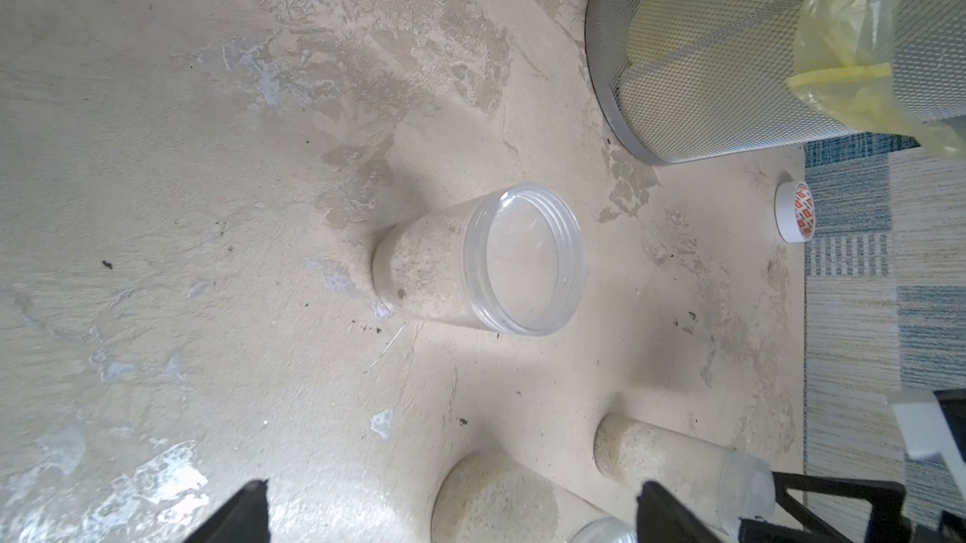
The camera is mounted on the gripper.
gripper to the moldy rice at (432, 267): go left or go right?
That's left.
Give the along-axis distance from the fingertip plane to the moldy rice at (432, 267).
Roughly 108 mm ahead of the tips.
